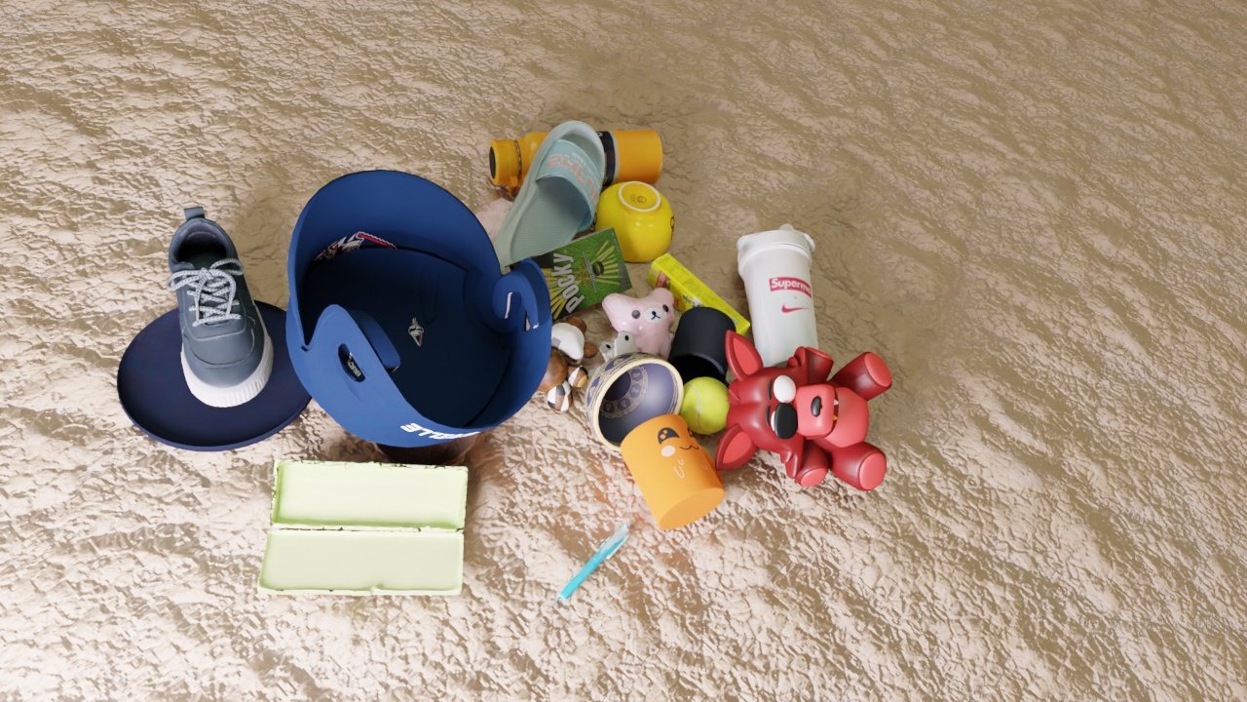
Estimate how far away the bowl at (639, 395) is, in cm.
99.0
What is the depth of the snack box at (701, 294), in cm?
113.4
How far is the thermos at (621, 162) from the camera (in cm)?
122.7
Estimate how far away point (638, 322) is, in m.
1.060
